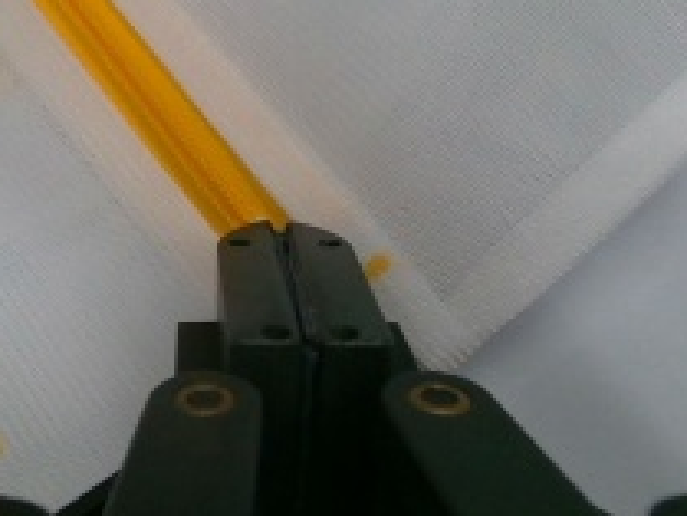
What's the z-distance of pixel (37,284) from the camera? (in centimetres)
About 11.5 centimetres
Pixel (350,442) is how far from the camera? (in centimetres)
About 8.0 centimetres
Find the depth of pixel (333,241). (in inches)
About 3.8 inches
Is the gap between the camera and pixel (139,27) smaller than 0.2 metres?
Yes
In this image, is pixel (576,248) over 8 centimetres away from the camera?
Yes
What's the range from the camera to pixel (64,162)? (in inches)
About 4.7 inches
